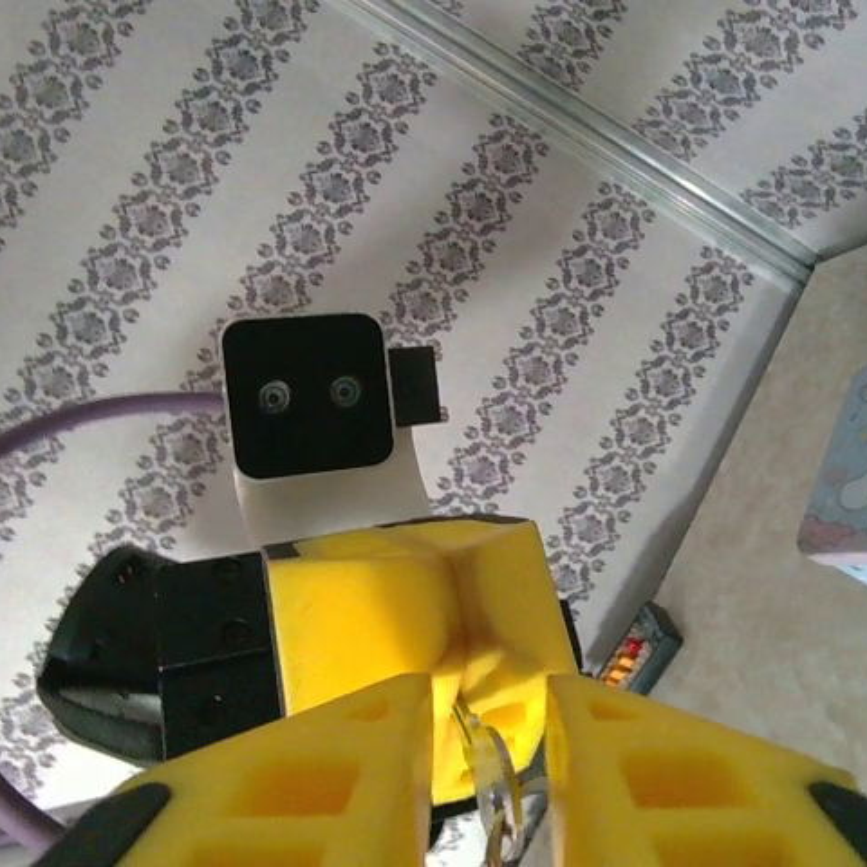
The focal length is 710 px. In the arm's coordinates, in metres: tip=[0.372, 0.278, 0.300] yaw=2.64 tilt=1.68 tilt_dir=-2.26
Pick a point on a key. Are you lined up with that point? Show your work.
Key: at (490, 773)
Going straight down, the gripper lands: right of the picture
Offset right in the picture: about -0.011 m
Offset up in the picture: about 0.004 m
Picture right, in the arm's axes = (cos(yaw), sin(yaw)) = (cos(2.64), sin(2.64)) = (-0.877, 0.481)
Picture up, in the arm's axes = (-sin(yaw), cos(yaw)) = (-0.481, -0.877)
Move = offset right * picture right + offset up * picture up = -0.011 * (-0.877, 0.481) + 0.004 * (-0.481, -0.877) = (0.008, -0.009) m
Target = tip + move = (0.372, 0.278) + (0.008, -0.009) = (0.380, 0.269) m
Length of the move = sqrt(0.008^2 + (-0.009)^2) = 0.012 m
Lined up (within 0.02 m)? 0.012 < 0.02, so yes
